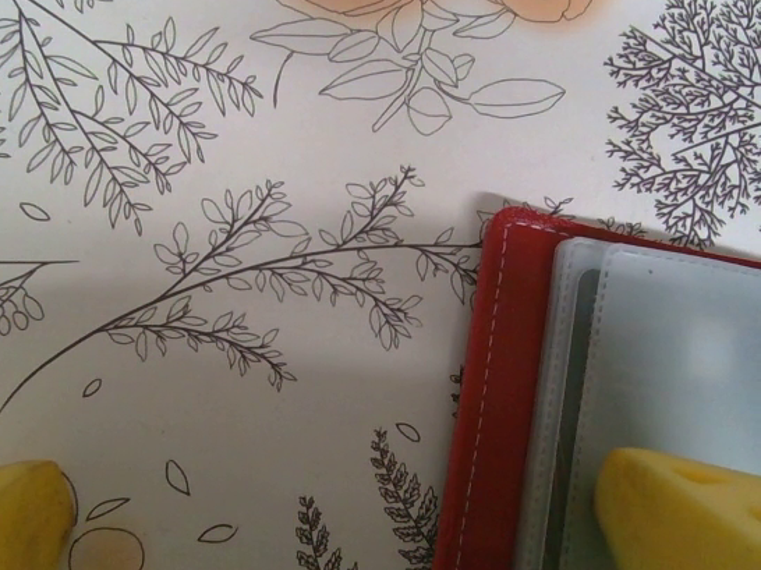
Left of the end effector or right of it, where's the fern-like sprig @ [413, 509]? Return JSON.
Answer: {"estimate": "right"}
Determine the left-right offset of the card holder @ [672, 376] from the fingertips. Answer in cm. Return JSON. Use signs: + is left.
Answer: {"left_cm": -6.1}
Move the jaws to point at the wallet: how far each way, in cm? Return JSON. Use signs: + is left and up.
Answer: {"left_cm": -5.0, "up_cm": 2.1}
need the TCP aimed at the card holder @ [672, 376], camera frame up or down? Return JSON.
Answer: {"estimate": "up"}
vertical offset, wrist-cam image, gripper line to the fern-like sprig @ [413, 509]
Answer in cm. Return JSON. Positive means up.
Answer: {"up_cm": -1.0}
